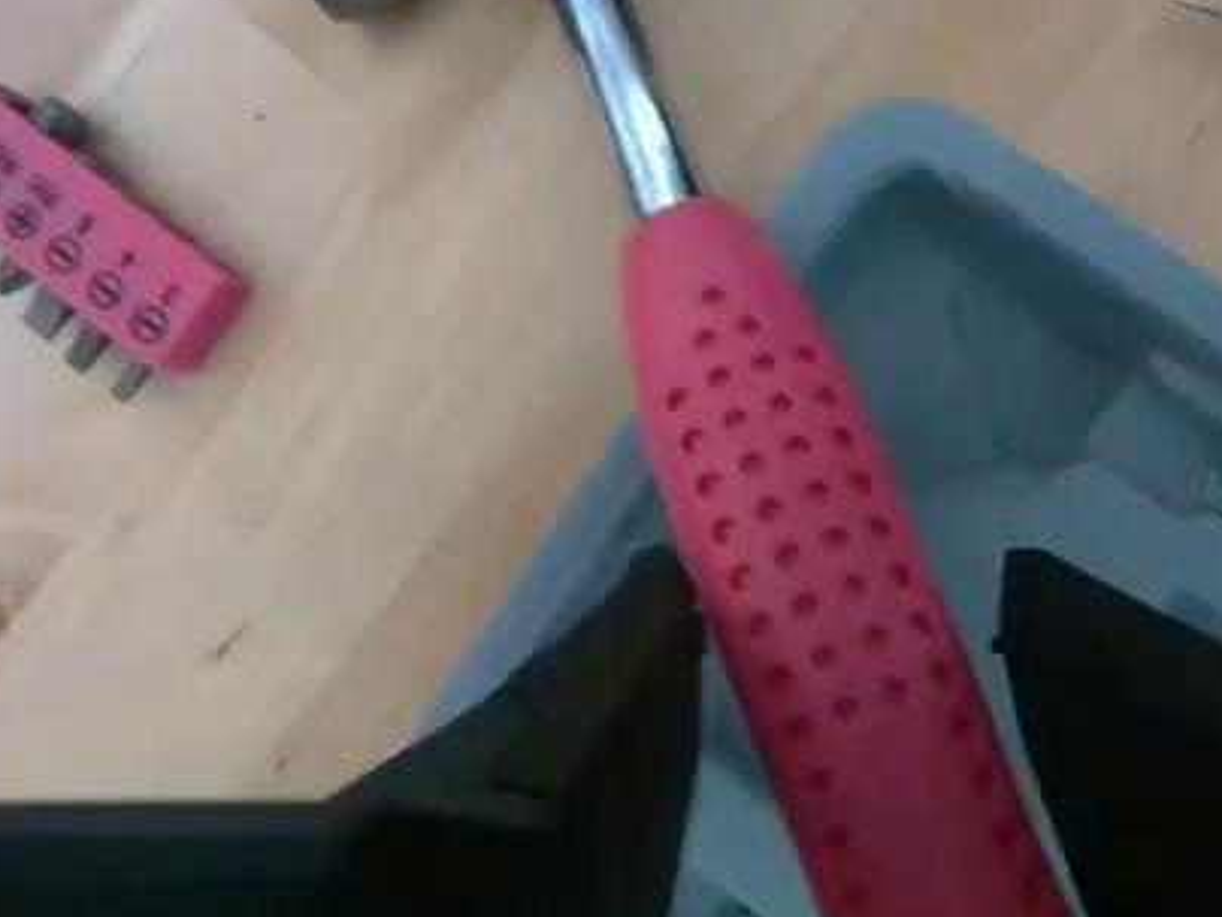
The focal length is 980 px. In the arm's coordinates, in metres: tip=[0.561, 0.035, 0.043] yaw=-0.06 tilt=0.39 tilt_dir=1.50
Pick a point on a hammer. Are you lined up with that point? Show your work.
Hammer: at (760, 497)
Where the gripper would land: (849, 603)
Error right in the image ≈ -0.011 m
Error up in the image ≈ 0.012 m
Image right, in the arm's axes = (cos(yaw), sin(yaw)) = (cos(-0.06), sin(-0.06)) = (0.998, -0.060)
Image up, in the arm's axes = (-sin(yaw), cos(yaw)) = (0.060, 0.998)
Move = error right × image right + error up × image up = -0.011 × (0.998, -0.060) + 0.012 × (0.060, 0.998) = (-0.010, 0.013) m
Target = tip + move = (0.561, 0.035) + (-0.010, 0.013) = (0.551, 0.048) m
Length of the move = √((-0.010)² + 0.013²) = 0.016 m
Lined up (within 0.02 m)? 0.016 < 0.02, so yes
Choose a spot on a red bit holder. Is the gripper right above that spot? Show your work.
Red bit holder: at (74, 225)
Where the gripper would land: (849, 603)
Error right in the image ≈ -0.109 m
Error up in the image ≈ 0.051 m
Image right, in the arm's axes = (cos(yaw), sin(yaw)) = (cos(-0.06), sin(-0.06)) = (0.998, -0.060)
Image up, in the arm's axes = (-sin(yaw), cos(yaw)) = (0.060, 0.998)
Move = error right × image right + error up × image up = -0.109 × (0.998, -0.060) + 0.051 × (0.060, 0.998) = (-0.106, 0.057) m
Target = tip + move = (0.561, 0.035) + (-0.106, 0.057) = (0.455, 0.092) m
Length of the move = √((-0.106)² + 0.057²) = 0.120 m
Lined up (within 0.02 m)? 0.120 ≥ 0.02, so no
